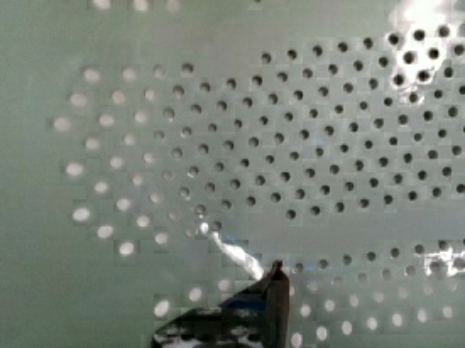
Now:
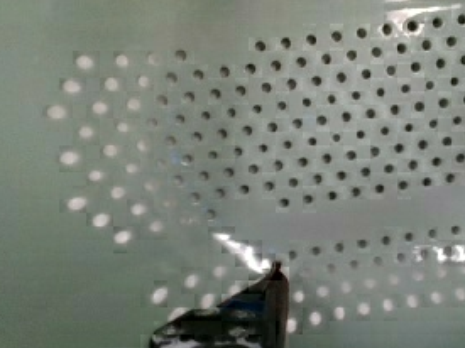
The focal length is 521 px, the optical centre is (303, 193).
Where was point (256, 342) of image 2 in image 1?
on the gripper
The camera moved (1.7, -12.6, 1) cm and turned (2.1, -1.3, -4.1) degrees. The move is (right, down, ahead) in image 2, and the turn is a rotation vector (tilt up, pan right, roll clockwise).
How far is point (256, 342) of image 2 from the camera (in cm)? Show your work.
In image 1: it moves with the camera, so can't triangulate
Depth ~ 11.1 cm
